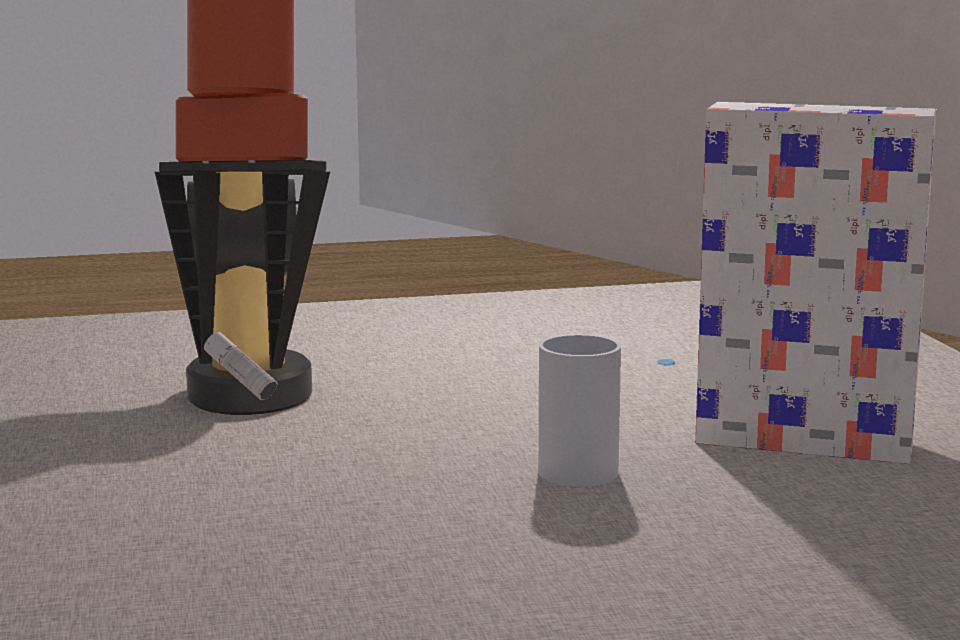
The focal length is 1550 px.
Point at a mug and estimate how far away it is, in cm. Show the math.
Pixel: (579, 409)
Edge pixels: (578, 485), (580, 334)
Span in the image = √((580 - 578)² + (485 - 334)²) = 151 px
Real span ≈ 12.7 cm
Depth = focal length · real span / span in the image = 1550 · 12.7 / 151 = 130.4 cm
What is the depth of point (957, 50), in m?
4.371
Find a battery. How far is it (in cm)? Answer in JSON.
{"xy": [240, 366], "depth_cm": 91.7}
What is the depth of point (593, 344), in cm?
129.2
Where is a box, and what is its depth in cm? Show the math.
Pixel: (813, 277)
Edge pixels: (797, 452), (821, 105)
Span in the image = √((821 - 797)² + (452 - 105)²) = 348 px
Real span ≈ 29.5 cm
Depth = focal length · real span / span in the image = 1550 · 29.5 / 348 = 131.4 cm
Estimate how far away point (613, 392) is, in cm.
125.2
